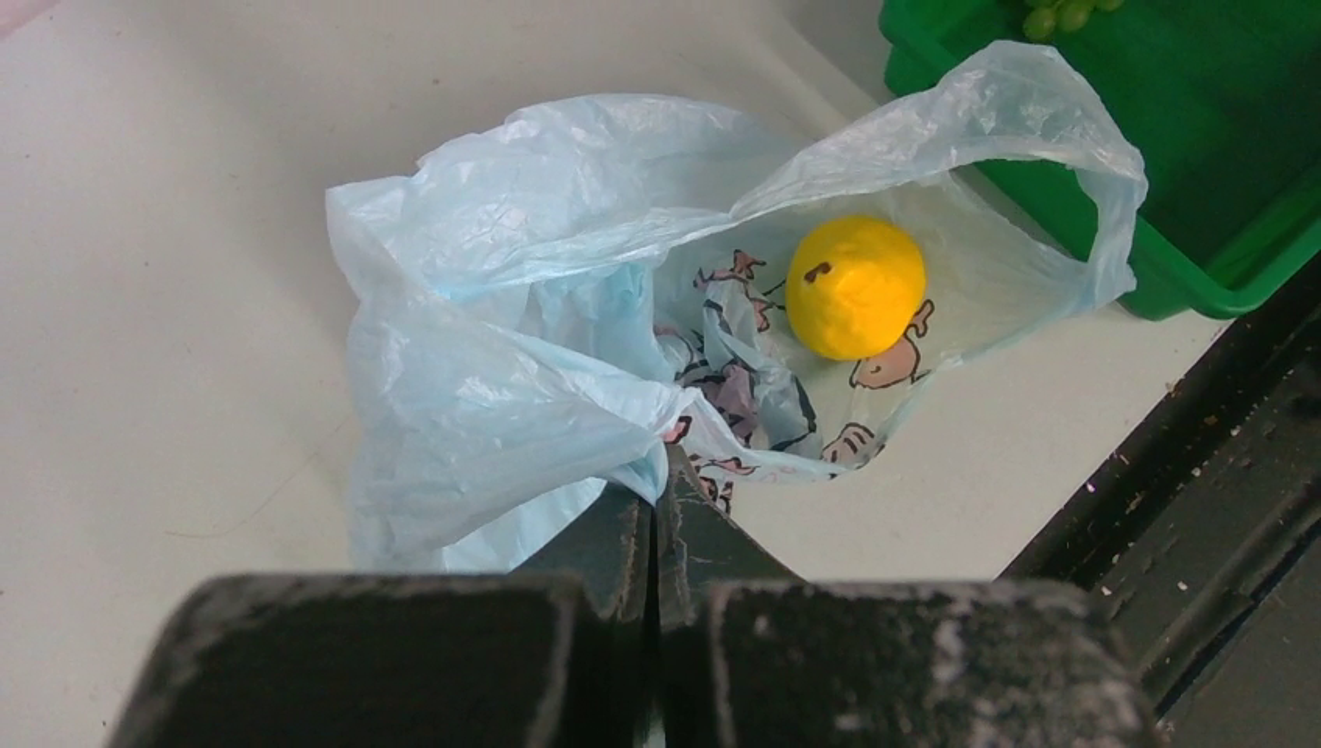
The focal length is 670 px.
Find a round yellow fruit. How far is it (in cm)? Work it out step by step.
Position in the image: (856, 287)
Edge pixels: (856, 215), (856, 360)
Span in pixels = 360 - 215 = 145 px
Actual span ~ 7.4 cm
Depth = focal length * actual span / span in pixels = 670 * 7.4 / 145 = 34.2 cm
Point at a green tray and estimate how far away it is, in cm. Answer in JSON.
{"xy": [1200, 173], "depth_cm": 40.2}
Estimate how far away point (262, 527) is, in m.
0.375
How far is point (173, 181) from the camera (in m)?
0.436
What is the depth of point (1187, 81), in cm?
41.8
